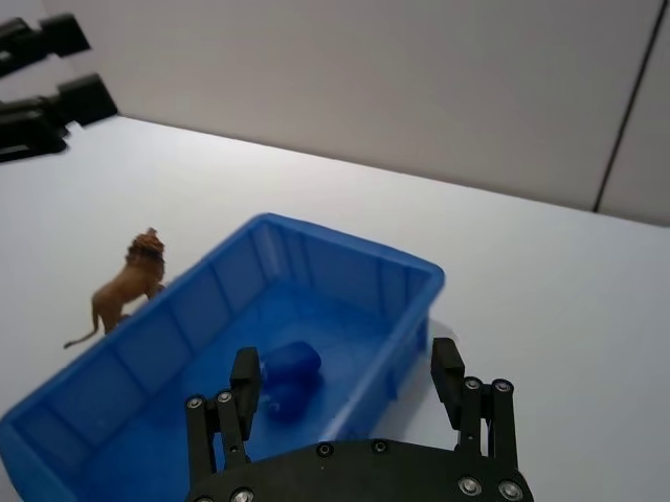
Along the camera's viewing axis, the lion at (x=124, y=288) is 36.0 cm out.
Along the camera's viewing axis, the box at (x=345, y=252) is 32.8 cm out.
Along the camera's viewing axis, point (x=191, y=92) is 68.8 cm out.
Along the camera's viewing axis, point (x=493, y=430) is 13.5 cm out.
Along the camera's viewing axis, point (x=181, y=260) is 45.3 cm out.
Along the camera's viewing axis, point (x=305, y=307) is 37.0 cm out.
